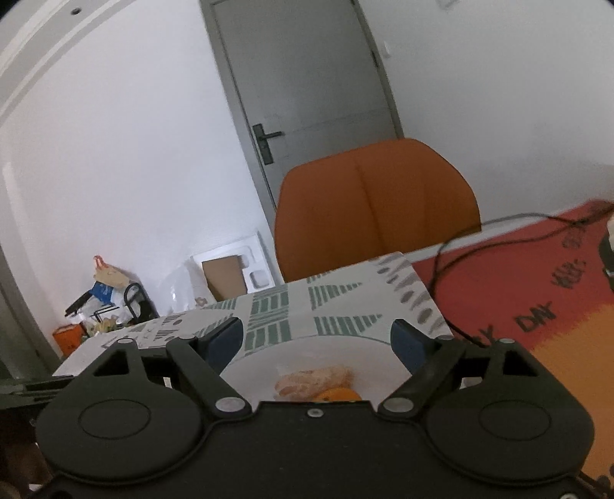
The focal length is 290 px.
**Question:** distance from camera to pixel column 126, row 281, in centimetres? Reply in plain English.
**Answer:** In camera coordinates, pixel column 126, row 281 has a depth of 160.7 centimetres.

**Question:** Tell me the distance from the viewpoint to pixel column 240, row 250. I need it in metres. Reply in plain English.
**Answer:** Measured from the camera, pixel column 240, row 250 is 1.670 metres away.

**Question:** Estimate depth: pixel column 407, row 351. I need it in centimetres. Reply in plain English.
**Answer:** Relative to the camera, pixel column 407, row 351 sits at a depth of 11.2 centimetres.

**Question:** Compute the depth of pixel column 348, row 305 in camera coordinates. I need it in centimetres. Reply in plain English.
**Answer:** The depth of pixel column 348, row 305 is 33.8 centimetres.

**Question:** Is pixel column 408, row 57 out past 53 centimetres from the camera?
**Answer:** yep

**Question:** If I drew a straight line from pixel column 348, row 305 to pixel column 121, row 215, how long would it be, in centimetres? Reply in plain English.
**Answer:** Taking depth into account, pixel column 348, row 305 and pixel column 121, row 215 are 184.2 centimetres apart.

